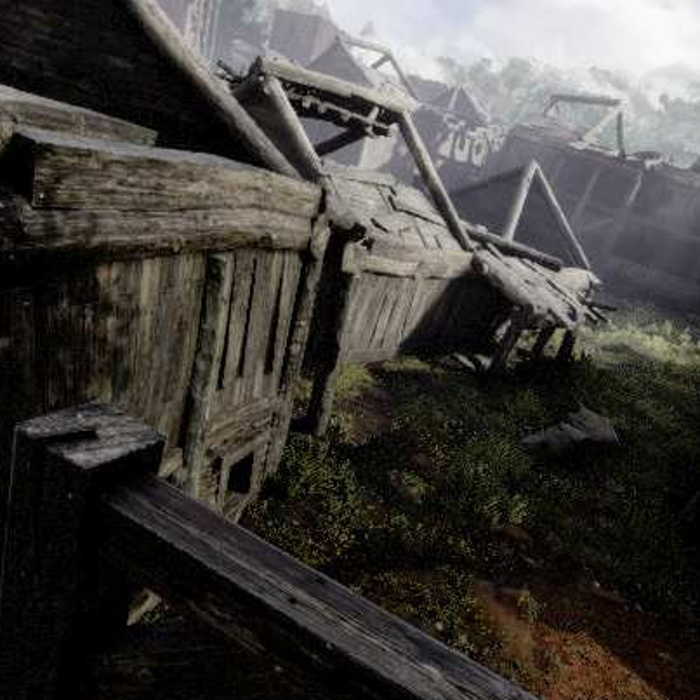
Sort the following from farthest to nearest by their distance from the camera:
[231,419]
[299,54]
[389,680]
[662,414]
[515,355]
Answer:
1. [299,54]
2. [515,355]
3. [662,414]
4. [231,419]
5. [389,680]

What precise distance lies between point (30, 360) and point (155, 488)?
8.64 ft

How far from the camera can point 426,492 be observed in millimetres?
10282

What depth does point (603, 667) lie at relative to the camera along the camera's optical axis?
24.8ft

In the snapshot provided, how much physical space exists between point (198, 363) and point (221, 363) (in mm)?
516

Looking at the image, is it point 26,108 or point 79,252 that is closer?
point 79,252

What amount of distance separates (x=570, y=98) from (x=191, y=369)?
135ft

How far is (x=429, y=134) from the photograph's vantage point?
43.5 meters

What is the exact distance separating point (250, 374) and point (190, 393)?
1.34 m

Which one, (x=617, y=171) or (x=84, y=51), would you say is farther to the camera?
(x=617, y=171)

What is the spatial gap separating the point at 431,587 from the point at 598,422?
28.0ft

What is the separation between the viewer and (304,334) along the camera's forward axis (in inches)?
326

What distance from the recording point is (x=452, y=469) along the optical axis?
36.5ft

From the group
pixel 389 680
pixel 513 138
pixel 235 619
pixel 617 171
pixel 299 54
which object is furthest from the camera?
pixel 299 54

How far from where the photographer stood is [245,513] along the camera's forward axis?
8.50 m

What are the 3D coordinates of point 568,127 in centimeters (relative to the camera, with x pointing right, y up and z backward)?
(1418, 1437, -3599)

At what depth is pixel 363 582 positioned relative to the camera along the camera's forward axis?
7.75 meters

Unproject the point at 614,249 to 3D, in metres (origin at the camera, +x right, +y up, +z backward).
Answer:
(16.12, 6.13, -33.70)

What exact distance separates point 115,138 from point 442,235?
10527 mm

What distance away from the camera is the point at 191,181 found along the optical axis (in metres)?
4.88

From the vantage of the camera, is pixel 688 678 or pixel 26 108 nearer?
pixel 26 108

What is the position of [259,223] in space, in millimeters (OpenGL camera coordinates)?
(-981, 1373, -6098)

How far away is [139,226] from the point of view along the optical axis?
4.38 metres
